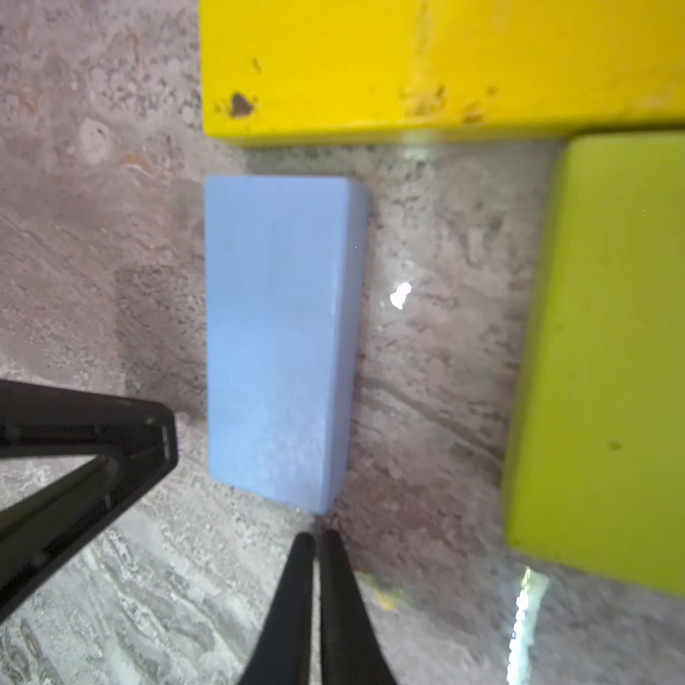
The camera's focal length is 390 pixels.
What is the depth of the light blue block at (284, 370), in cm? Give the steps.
Actual span ≈ 5.9 cm
Opposite edges: (283, 502), (287, 177)
Span in the image = √((287 - 283)² + (502 - 177)²) = 325 px
Distance = focal length × actual span / span in the image = 390 × 5.9 / 325 = 7.1 cm
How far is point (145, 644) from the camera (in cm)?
13.6
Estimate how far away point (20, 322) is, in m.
0.123
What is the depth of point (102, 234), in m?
0.103
